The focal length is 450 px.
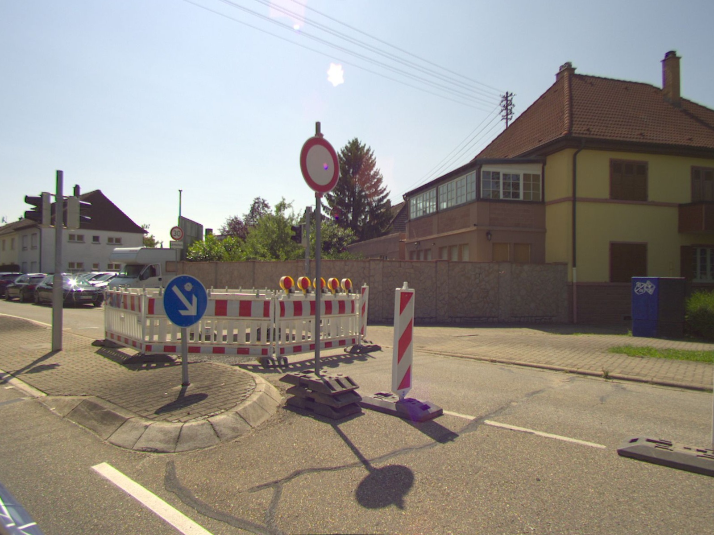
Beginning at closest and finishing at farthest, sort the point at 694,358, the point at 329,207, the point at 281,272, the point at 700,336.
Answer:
1. the point at 694,358
2. the point at 700,336
3. the point at 281,272
4. the point at 329,207

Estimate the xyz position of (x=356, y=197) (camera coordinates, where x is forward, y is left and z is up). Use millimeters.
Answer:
(46657, 14, 7128)

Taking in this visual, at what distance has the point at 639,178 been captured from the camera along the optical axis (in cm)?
1746

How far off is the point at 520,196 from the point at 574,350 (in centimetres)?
1184

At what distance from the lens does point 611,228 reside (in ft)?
56.4

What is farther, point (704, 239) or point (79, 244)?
point (79, 244)

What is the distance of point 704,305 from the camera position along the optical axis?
11.6 m

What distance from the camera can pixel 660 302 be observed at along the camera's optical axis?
11948 millimetres

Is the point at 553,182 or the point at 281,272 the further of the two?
the point at 553,182

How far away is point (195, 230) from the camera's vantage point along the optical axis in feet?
73.5

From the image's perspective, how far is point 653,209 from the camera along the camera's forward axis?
17.7m

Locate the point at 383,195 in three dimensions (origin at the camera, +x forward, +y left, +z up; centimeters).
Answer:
(4774, -289, 747)

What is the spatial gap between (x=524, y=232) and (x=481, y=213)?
1.97 m

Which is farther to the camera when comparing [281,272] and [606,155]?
[606,155]

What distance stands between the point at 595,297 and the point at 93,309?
825 inches

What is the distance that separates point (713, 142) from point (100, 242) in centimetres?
5163

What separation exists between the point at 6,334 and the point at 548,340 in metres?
12.6

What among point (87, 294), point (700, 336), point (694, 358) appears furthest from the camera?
point (87, 294)

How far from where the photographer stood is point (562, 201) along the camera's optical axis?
16.9 metres

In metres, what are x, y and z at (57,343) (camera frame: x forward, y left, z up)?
(7.94, 5.45, -1.34)

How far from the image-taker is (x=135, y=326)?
23.8ft

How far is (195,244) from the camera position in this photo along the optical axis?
71.5 feet

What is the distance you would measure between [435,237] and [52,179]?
51.0ft
